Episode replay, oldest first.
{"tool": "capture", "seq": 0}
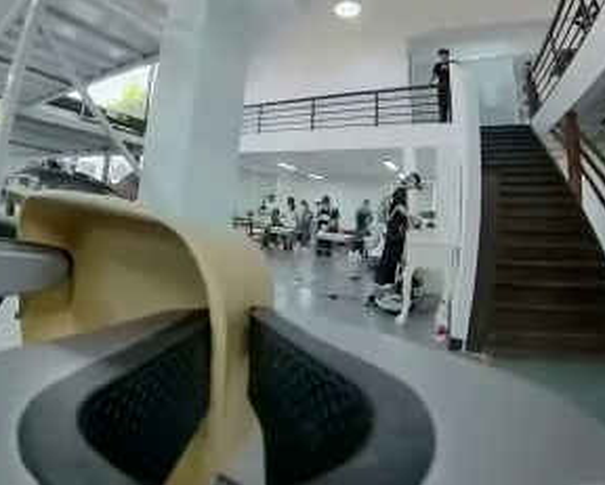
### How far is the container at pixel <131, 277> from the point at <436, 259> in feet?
approx. 9.2 feet

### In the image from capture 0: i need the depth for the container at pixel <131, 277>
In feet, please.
approx. 0.5 feet

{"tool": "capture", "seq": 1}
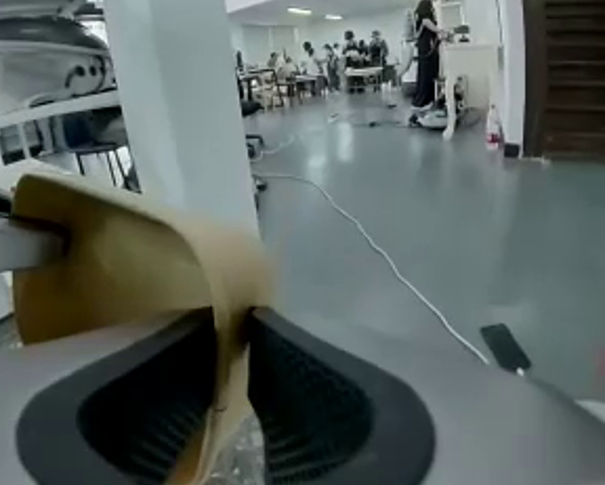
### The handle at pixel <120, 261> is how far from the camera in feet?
approx. 0.5 feet

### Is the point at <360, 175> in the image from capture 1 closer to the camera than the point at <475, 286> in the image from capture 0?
yes

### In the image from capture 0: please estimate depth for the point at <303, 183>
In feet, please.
approx. 24.6 feet

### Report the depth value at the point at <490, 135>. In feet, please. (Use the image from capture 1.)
approx. 6.7 feet

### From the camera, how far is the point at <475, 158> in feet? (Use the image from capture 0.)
approx. 7.1 feet

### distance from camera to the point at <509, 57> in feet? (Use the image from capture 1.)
approx. 5.3 feet

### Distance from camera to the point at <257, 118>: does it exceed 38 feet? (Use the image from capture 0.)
no

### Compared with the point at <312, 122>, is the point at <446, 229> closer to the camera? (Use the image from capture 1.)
yes

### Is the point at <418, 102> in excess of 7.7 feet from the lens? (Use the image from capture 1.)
yes

